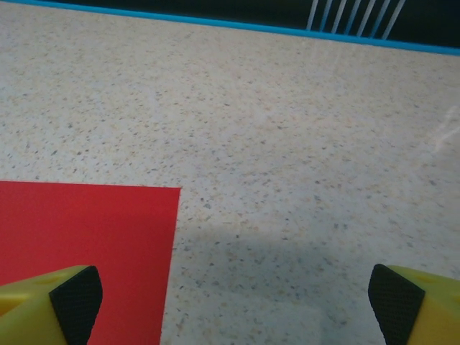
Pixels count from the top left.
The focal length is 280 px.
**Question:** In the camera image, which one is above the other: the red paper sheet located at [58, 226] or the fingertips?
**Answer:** The red paper sheet located at [58, 226] appears above the fingertips in the camera image.

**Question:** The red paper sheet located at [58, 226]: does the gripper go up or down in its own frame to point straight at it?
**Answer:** To aim directly at the red paper sheet located at [58, 226], the end effector must shift, in its own frame, down.

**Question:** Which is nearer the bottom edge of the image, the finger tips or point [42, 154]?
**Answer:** The finger tips are nearer the bottom of the image than point [42, 154].

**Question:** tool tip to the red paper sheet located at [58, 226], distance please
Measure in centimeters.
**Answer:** About 15.5 centimeters from the red paper sheet located at [58, 226].

